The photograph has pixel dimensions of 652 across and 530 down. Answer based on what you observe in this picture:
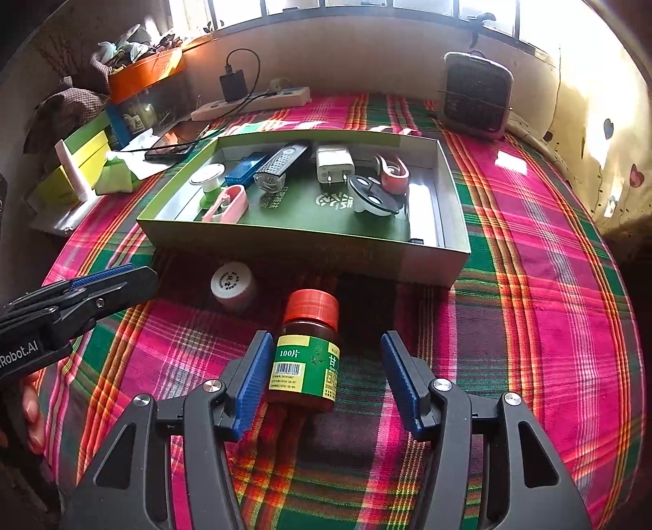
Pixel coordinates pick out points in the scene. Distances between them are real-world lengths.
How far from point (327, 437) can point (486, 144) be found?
40.6cm

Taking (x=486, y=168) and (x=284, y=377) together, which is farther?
(x=486, y=168)

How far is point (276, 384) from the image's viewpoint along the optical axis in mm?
93

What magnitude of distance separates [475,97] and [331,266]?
34.3 cm

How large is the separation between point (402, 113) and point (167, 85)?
0.57 meters

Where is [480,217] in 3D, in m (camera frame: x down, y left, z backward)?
(-0.049, -0.137, -0.185)

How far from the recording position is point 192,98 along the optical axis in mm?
510

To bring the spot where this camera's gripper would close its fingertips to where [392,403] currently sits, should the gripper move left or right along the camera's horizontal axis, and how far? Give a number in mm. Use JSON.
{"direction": "right", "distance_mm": 34}

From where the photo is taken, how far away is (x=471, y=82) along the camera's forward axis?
0.23 meters

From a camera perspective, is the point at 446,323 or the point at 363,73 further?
the point at 363,73

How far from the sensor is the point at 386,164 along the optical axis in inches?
7.93

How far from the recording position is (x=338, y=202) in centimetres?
20.1

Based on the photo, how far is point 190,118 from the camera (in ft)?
1.49

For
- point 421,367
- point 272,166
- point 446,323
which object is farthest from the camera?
point 272,166

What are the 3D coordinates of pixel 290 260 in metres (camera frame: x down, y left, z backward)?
(-0.008, 0.021, -0.159)

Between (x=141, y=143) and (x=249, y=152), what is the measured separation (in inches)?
9.17

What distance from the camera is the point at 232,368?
8.6 centimetres

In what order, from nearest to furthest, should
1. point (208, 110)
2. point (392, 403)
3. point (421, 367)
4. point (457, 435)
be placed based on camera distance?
1. point (457, 435)
2. point (421, 367)
3. point (392, 403)
4. point (208, 110)

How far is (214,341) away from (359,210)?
0.14 m

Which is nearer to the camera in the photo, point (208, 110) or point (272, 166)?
point (272, 166)

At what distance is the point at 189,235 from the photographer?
0.530 feet

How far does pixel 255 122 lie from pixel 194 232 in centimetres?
30.3

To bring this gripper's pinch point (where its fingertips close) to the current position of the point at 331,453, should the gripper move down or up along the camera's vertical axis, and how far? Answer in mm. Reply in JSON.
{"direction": "down", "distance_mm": 50}

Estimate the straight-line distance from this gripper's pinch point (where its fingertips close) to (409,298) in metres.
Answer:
0.06

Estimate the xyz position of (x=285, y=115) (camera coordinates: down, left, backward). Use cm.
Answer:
(-26.6, 6.5, -36.1)

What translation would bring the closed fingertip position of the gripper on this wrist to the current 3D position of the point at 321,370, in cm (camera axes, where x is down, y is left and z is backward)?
(0.3, 0.2, 3.2)

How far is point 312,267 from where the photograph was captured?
16.1cm
